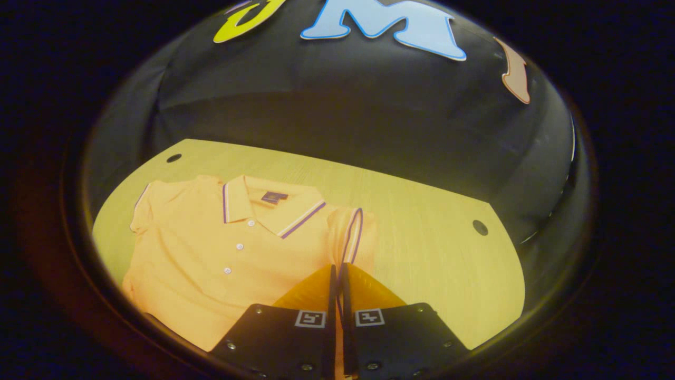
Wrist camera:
depth of pixel column 201, row 193
Roughly is fine. Roughly 0.26 m from the viewpoint.
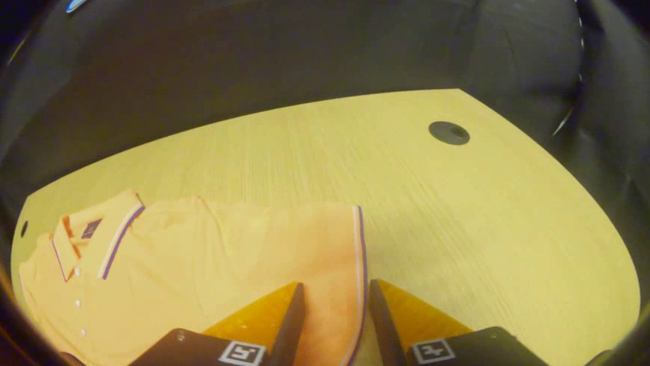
depth of pixel column 245, row 185
Roughly is fine. Roughly 0.23 m from the viewpoint.
